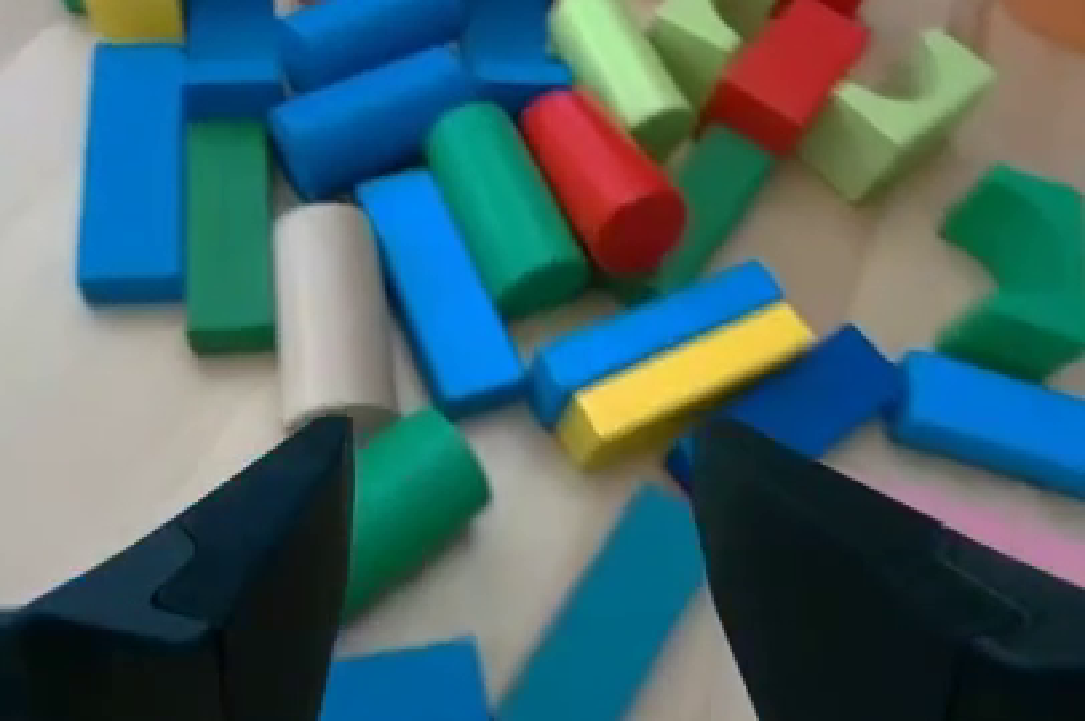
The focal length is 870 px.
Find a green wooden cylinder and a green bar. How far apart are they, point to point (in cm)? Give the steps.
Green wooden cylinder: pixel (605, 46), depth ≈ 28.6 cm
Green bar: pixel (231, 271), depth ≈ 24.1 cm
Difference in the image plane ≈ 13.7 cm
Depth difference = 28.6 − 24.1 = 4.5 cm
Distance = √(difference in the image plane² + depth difference²) = √(13.7² + 4.5²) = 14.4 cm
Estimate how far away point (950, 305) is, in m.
0.279
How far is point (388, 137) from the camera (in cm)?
26.4
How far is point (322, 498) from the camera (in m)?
0.083
